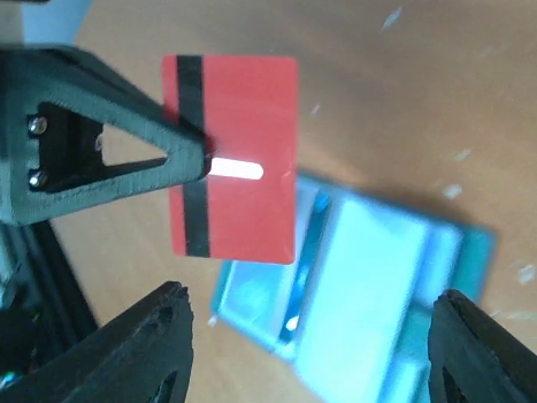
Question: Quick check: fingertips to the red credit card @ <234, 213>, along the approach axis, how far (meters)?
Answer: 0.079 m

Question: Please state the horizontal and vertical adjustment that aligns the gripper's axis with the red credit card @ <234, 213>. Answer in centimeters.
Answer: 3.3 cm to the left, 3.3 cm down

